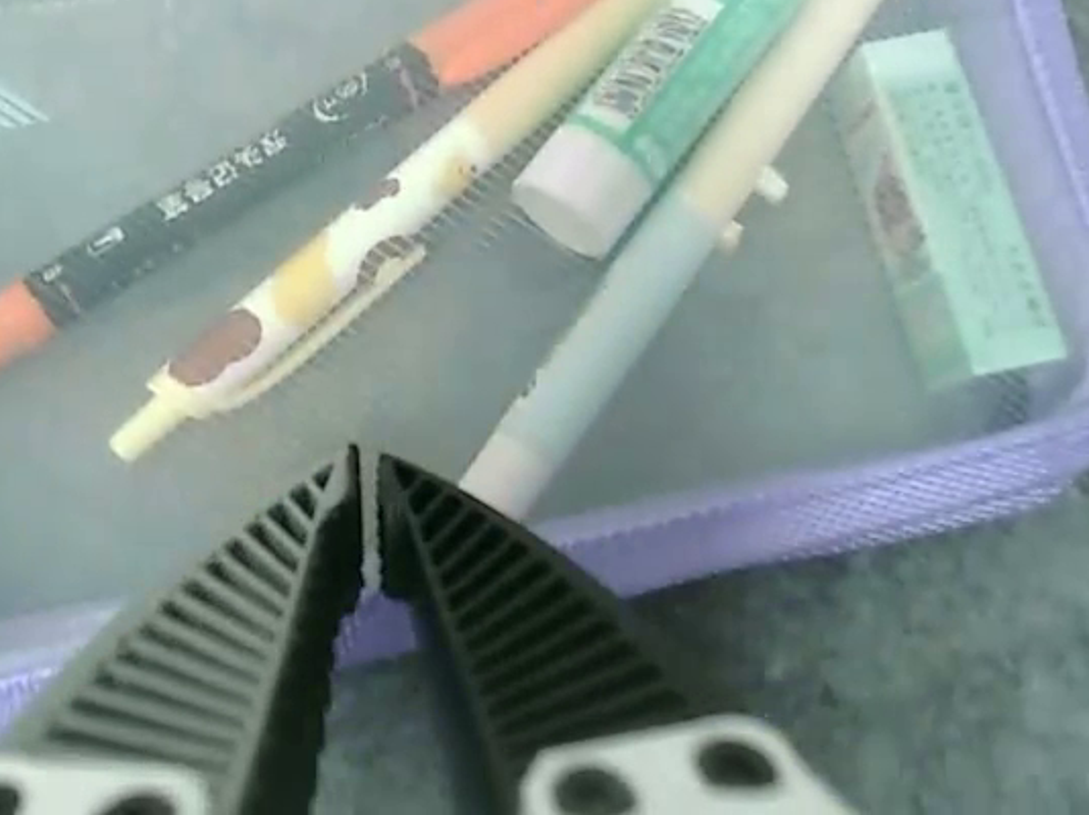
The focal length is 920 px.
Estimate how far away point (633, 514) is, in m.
0.151
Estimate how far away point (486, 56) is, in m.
0.176
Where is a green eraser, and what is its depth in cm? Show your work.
Position in the image: (975, 310)
Opposite edges: (878, 42), (997, 371)
Apparent size = √((997 - 878)² + (371 - 42)²) = 350 px
Actual size ≈ 6.5 cm
Distance from the camera = focal length × actual size / apparent size = 920 × 6.5 / 350 = 17.1 cm
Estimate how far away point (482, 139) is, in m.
0.171
